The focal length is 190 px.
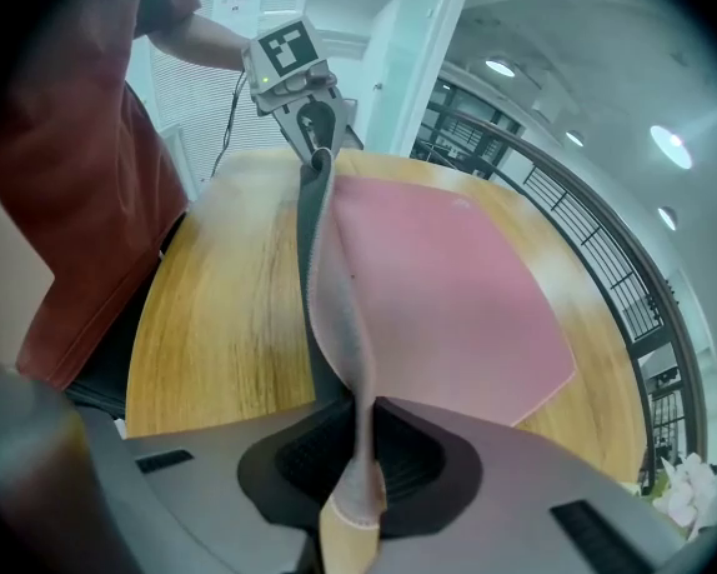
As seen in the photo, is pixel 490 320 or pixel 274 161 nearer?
pixel 490 320

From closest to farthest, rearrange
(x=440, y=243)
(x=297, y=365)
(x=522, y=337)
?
(x=297, y=365)
(x=522, y=337)
(x=440, y=243)

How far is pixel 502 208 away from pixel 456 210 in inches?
9.19

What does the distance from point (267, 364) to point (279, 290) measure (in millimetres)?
65

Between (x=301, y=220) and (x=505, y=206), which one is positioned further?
(x=505, y=206)

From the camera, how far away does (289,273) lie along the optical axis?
0.576 ft

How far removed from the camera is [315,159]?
0.231 m

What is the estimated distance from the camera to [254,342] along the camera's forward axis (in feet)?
0.438

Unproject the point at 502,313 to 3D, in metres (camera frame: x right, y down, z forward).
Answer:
(0.176, 0.029, 0.194)

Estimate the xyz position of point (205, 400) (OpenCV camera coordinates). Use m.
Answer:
(-0.113, 0.080, 0.102)

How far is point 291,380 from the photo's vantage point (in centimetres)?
12.3

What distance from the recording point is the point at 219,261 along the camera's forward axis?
6.78 inches

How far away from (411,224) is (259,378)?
0.253 meters

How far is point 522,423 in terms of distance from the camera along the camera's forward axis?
12.0 centimetres

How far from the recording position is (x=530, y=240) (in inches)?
13.71

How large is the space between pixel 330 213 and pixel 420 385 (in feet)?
0.712

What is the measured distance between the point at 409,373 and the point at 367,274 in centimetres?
10.1

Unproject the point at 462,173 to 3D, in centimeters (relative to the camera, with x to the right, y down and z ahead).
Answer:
(32.4, -36.6, 50.9)

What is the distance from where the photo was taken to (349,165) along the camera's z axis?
1.161 feet

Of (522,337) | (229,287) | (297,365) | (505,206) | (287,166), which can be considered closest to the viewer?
(297,365)

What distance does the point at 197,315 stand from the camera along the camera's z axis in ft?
0.451

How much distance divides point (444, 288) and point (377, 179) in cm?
24.7
